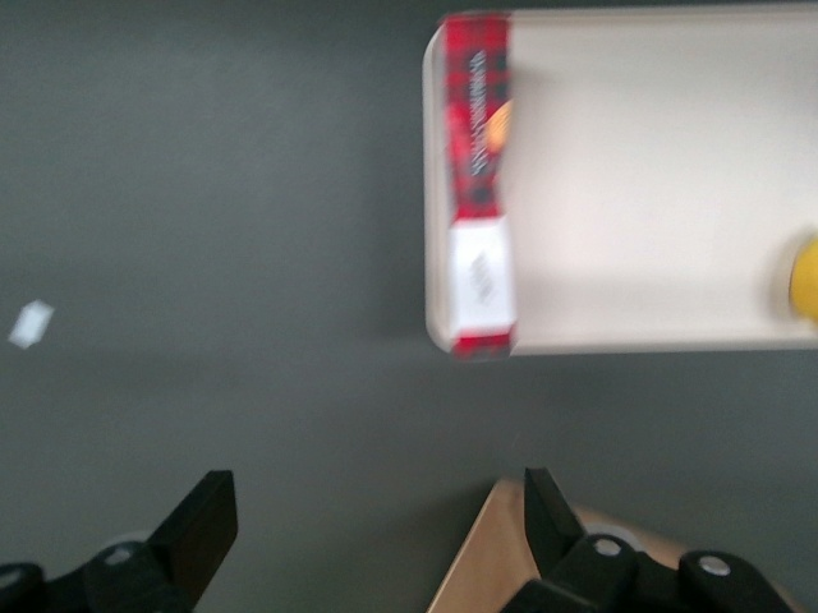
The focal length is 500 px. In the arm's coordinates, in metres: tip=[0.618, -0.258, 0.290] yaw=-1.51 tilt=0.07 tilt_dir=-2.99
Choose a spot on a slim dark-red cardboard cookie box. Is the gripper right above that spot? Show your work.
Slim dark-red cardboard cookie box: pixel (479, 192)
Going straight down, the gripper lands at: (394, 297)
Gap right in the image ≈ 0.059 m
Gap up in the image ≈ 0.090 m
Image right, in the arm's axes = (cos(yaw), sin(yaw)) = (cos(-1.51), sin(-1.51)) = (0.061, -0.998)
Image up, in the arm's axes = (-sin(yaw), cos(yaw)) = (0.998, 0.061)
Move = gap right × image right + gap up × image up = 0.059 × (0.061, -0.998) + 0.090 × (0.998, 0.061) = (0.093, -0.053) m
New position = tip + move = (0.618, -0.258) + (0.093, -0.053) = (0.711, -0.311) m
Length of the move = √(0.093² + (-0.053)²) = 0.107 m
Lined up (within 0.02 m)? 0.107 ≥ 0.02, so no
